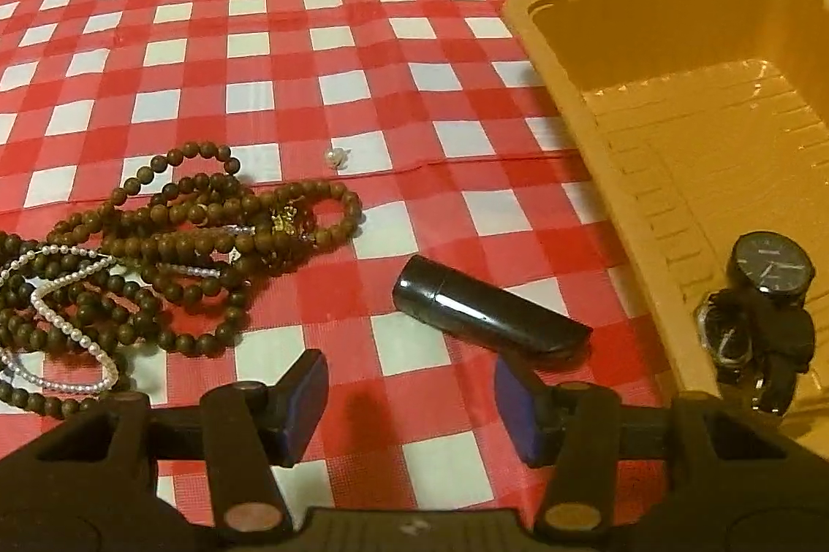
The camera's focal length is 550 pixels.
Prompt: Viewing this image upside down (turned, not mirrored), which side of the small pearl earring seen at (336, 156) is the black watch seen at (772, 269) on, left or right?
Options: right | left
Response: left

Prompt: Which side edge, right or left, could the black watch seen at (772, 269) reach with the shorter sideways trip?
Options: left | right
Response: right

Prompt: Which side edge, right or left, would the yellow plastic tray seen at (712, 8) leave the frame through if it took the shortest horizontal path out?
Options: left | right
Response: right

Prompt: Is the yellow plastic tray seen at (712, 8) less or more of a hazard to an arm working on the right side of the view than to one on the left?
Options: more | less
Response: more

